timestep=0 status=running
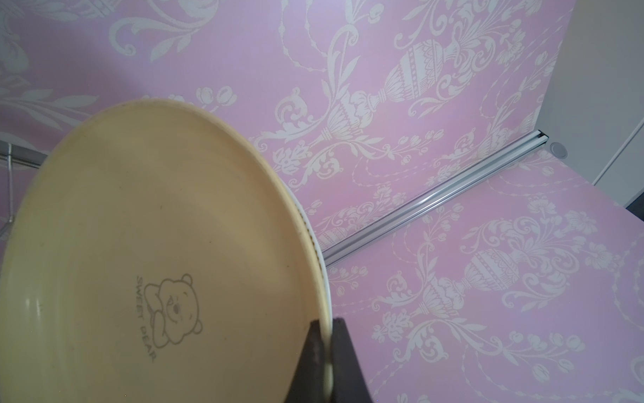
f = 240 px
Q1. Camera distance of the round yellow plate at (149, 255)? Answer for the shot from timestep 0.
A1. 132 millimetres

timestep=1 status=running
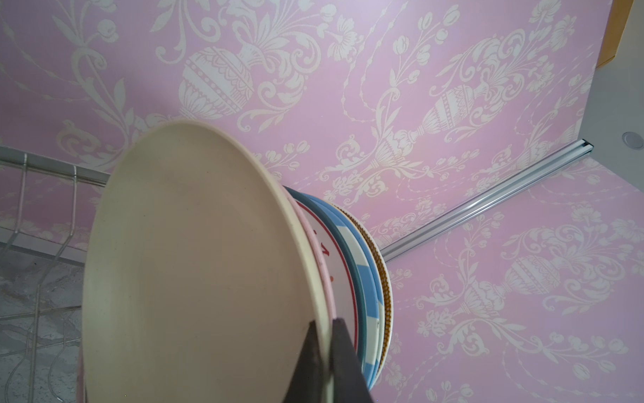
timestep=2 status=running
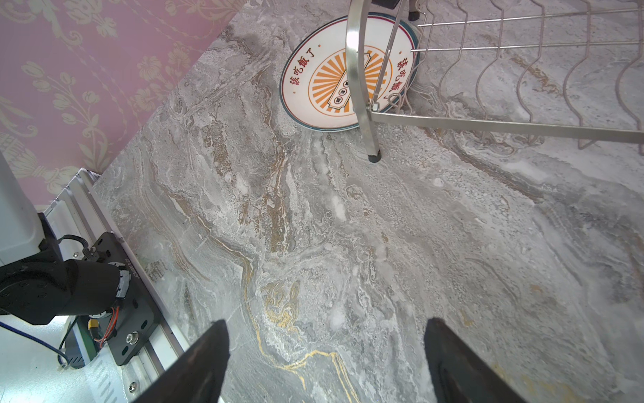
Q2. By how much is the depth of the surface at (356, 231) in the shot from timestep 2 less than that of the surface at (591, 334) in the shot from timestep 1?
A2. 183 millimetres

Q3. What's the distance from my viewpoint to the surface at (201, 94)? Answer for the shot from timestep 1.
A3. 317 millimetres

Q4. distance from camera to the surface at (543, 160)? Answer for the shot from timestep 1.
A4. 592 millimetres

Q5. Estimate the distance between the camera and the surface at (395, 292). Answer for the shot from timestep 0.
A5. 558 millimetres

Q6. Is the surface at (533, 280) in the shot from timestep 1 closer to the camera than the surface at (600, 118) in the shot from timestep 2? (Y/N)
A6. N

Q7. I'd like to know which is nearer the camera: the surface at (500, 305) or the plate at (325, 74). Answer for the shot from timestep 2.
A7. the surface at (500, 305)

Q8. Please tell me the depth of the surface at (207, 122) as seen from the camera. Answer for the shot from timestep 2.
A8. 425 millimetres

